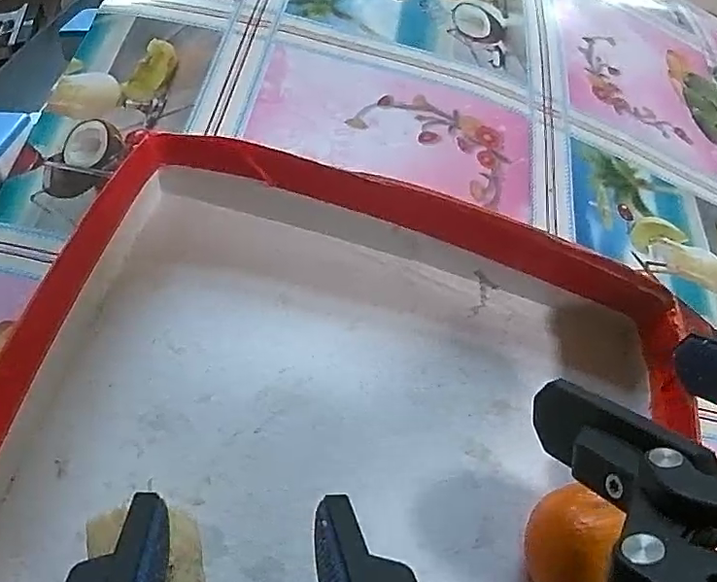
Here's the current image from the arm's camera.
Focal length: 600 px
Which lies at a shorter distance from the camera: the spot at <389, 188> or the spot at <670, 38>?
=> That would be the spot at <389, 188>.
What is the true 3D distance from the spot at <670, 38> to the spot at <521, 566>?
=> roughly 35.9 cm
From where this photo was taken, how far away is the spot at <665, 299>?
=> 19.2 cm, roughly.
More than 30 cm between the camera and the spot at <20, 212>?
=> No
How much more distant than the spot at <521, 566> is the spot at <381, 115>?
=> The spot at <381, 115> is farther by 9.5 cm.
Find the depth of the spot at <329, 478>.
=> Somewhere near 16.1 cm.
